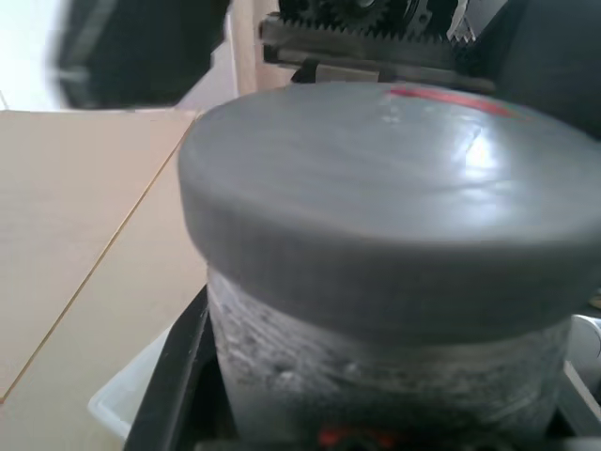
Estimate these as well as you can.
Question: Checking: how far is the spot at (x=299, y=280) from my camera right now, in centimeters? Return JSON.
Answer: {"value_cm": 5.1}

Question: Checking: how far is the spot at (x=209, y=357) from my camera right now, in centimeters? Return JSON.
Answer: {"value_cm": 6.7}

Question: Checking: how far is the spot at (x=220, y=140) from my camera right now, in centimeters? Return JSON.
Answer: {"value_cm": 6.2}

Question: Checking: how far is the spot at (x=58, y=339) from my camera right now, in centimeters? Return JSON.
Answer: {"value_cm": 29.7}

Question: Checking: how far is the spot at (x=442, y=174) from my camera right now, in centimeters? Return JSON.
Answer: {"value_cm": 5.4}

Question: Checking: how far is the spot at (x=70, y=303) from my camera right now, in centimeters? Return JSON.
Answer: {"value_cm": 32.9}

